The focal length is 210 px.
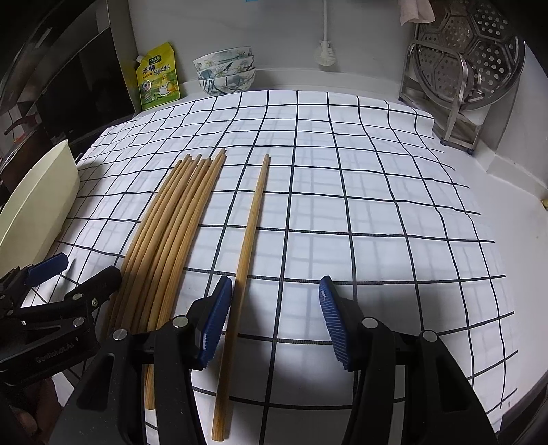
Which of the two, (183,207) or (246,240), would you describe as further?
(183,207)

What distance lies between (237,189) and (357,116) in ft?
0.716

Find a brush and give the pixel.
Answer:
(325, 55)

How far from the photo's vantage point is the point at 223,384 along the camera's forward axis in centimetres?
9.0

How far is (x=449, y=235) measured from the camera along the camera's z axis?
0.448ft

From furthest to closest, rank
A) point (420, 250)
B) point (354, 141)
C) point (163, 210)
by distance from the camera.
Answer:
point (354, 141) > point (163, 210) > point (420, 250)

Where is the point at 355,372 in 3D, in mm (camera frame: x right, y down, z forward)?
(44, 77, 91)

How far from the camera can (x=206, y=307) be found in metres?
0.089

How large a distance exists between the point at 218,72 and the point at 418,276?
40.1cm

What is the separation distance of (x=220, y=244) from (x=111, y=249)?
111mm

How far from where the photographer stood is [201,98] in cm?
38.5

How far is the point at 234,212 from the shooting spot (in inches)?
6.52

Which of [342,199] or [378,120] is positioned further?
[378,120]

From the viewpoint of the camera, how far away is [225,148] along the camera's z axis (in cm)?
22.6

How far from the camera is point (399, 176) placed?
181mm

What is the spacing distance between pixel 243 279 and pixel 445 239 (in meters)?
0.166

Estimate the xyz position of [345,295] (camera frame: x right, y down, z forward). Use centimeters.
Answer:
(4.3, 3.8, 12.0)

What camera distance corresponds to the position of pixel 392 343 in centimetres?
6.1
